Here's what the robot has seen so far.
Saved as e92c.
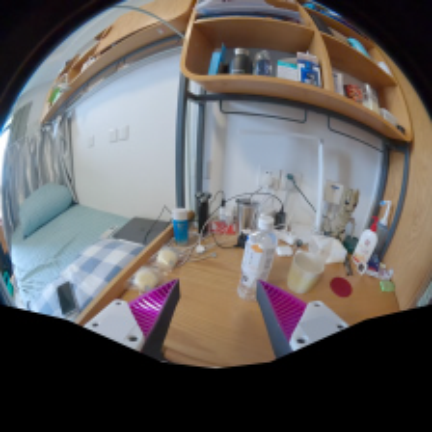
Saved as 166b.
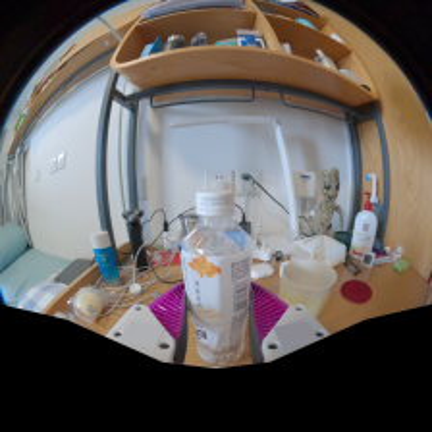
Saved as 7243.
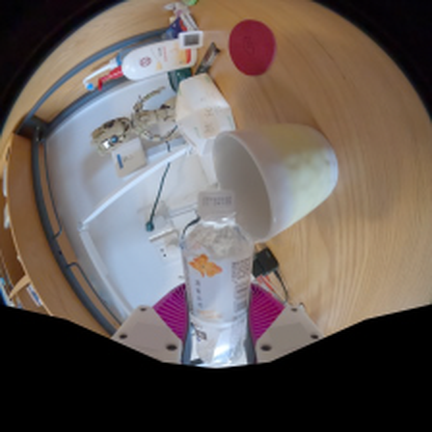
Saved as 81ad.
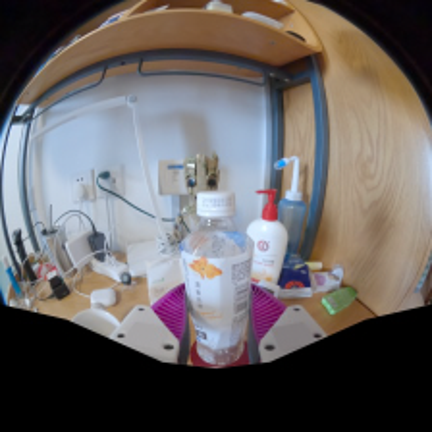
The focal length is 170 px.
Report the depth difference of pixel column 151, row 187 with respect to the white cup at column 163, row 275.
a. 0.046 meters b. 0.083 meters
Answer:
b
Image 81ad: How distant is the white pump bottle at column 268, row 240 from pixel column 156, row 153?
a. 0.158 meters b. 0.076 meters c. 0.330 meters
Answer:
c
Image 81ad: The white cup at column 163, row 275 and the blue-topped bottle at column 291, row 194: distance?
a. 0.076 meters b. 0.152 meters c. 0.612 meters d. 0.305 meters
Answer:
d
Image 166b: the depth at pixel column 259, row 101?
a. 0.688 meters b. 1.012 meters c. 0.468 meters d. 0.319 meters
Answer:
c
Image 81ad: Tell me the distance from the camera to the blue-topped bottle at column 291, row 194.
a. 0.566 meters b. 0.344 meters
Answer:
b
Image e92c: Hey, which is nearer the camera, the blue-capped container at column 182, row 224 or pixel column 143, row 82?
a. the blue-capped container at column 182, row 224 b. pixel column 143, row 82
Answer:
a
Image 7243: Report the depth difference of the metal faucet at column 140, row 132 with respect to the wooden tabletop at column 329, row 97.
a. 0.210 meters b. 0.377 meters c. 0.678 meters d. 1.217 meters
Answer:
a
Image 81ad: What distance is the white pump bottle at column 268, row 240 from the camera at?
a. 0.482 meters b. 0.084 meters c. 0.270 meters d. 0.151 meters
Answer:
c
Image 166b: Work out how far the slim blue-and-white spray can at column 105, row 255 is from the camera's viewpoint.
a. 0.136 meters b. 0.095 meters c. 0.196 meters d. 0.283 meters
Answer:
d
